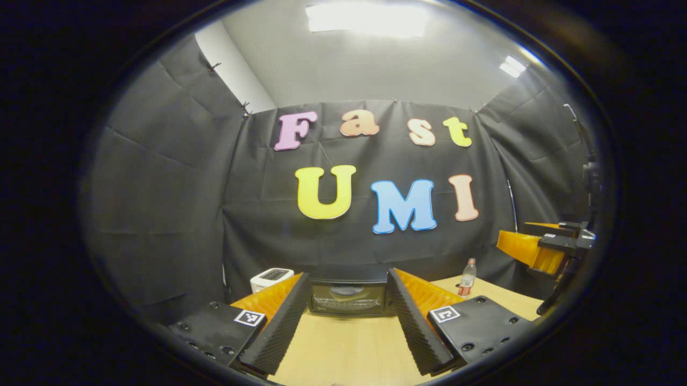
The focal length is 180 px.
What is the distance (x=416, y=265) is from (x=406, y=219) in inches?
11.92

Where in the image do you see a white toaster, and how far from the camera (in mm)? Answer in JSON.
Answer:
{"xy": [271, 279], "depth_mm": 578}

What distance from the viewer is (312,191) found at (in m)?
0.964

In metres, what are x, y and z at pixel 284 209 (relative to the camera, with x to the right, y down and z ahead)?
(-0.340, 0.089, 0.943)

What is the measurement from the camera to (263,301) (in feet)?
0.277

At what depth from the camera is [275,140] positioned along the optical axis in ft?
3.659

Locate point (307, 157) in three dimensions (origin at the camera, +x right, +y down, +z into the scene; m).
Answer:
(-0.231, -0.277, 1.045)

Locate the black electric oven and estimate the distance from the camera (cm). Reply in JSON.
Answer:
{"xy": [348, 296], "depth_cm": 52.3}

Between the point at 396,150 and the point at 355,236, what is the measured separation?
64.3 centimetres

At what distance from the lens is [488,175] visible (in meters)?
0.855

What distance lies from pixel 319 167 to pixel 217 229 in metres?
0.779

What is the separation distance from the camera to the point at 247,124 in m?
1.142

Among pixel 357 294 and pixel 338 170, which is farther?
pixel 338 170

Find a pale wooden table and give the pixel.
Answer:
(343,348)

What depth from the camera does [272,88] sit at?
2.268 metres

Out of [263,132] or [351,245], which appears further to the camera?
[263,132]

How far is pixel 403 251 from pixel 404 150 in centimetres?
68.4

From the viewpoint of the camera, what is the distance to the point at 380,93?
7.903 feet

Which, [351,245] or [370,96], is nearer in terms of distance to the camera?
[351,245]

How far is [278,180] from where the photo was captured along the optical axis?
1.006 m
